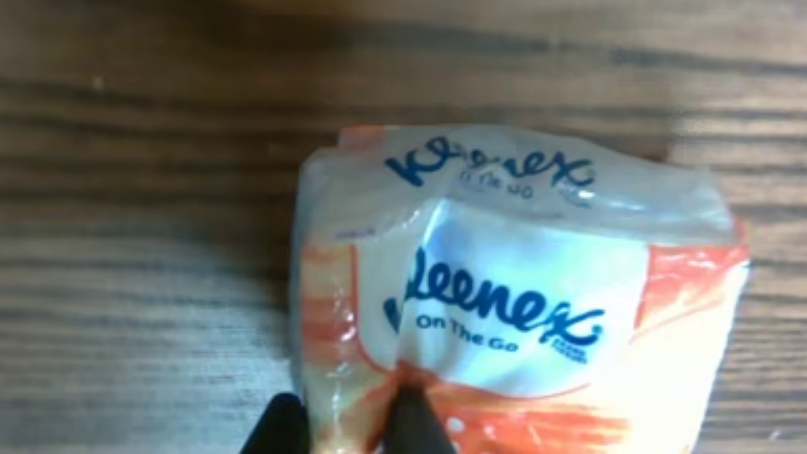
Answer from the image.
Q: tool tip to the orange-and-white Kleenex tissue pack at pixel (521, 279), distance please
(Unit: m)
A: 0.036
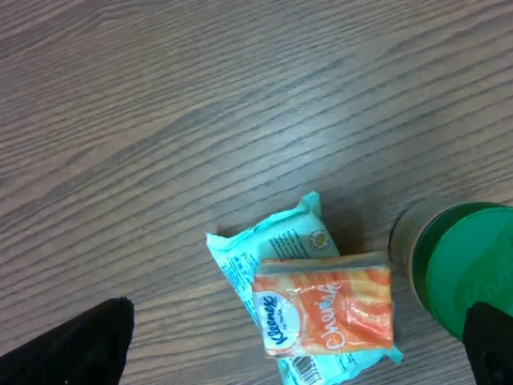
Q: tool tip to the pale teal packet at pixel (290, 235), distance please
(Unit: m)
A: 0.114
